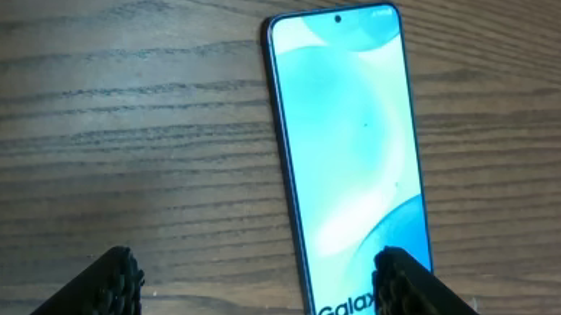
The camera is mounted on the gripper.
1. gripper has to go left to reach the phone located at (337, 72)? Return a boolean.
false
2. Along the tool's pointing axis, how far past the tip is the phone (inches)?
5.5
